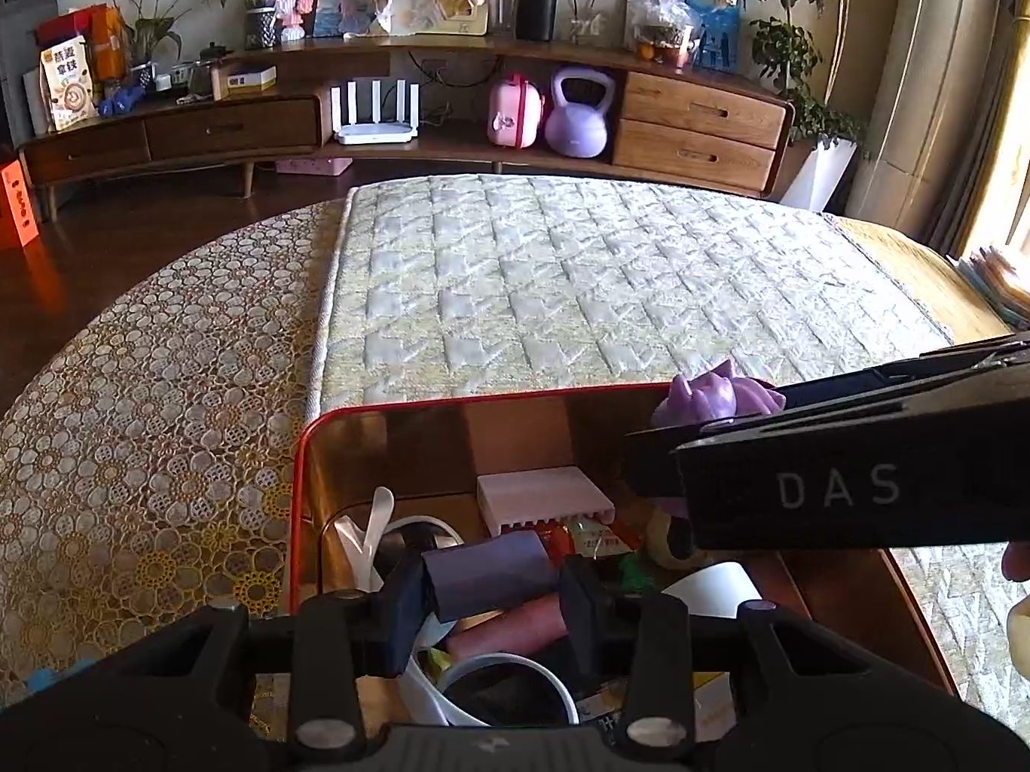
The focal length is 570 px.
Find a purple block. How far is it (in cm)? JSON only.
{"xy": [487, 572], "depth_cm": 14.1}
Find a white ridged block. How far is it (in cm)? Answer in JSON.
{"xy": [544, 500], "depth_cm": 19.8}
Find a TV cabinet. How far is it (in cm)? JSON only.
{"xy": [423, 120], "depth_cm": 159.6}
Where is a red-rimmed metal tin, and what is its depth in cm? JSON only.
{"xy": [318, 451], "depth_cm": 17.6}
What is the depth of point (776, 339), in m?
0.34
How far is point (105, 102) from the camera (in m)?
1.28
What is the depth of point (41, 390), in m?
0.27
